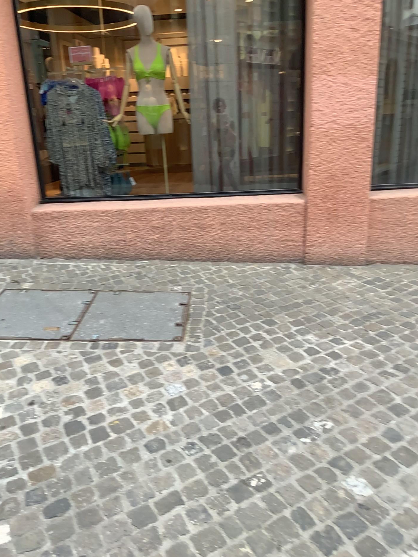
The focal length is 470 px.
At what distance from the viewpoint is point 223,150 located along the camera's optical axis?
14.1ft

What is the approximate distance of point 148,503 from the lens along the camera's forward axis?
177 centimetres

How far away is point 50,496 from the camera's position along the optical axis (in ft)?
5.95

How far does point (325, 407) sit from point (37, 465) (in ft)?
4.31

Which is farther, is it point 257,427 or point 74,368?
point 74,368

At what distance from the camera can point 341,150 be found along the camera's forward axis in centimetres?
378

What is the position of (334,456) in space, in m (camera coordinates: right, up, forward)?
(0.52, -0.74, 1.97)

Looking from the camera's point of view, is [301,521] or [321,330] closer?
[301,521]

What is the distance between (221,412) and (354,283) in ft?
6.08

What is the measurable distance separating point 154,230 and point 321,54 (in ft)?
6.25

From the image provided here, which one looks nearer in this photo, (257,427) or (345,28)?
(257,427)

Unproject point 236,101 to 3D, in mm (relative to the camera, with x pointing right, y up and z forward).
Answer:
(249, 1574, 4185)

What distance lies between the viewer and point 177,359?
2.69m

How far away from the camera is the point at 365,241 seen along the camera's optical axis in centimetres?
405

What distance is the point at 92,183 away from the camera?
4499mm

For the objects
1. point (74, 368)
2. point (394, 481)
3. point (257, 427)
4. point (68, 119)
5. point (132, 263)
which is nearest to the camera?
point (394, 481)

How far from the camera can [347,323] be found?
3.06 meters

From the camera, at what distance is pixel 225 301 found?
11.1 feet

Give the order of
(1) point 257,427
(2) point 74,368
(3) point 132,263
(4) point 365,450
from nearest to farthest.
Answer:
(4) point 365,450 → (1) point 257,427 → (2) point 74,368 → (3) point 132,263

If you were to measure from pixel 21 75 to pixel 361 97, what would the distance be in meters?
2.79

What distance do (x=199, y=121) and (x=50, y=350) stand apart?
8.10 ft

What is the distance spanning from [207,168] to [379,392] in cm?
268

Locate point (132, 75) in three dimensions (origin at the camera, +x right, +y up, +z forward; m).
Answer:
(-0.67, 1.80, 4.16)
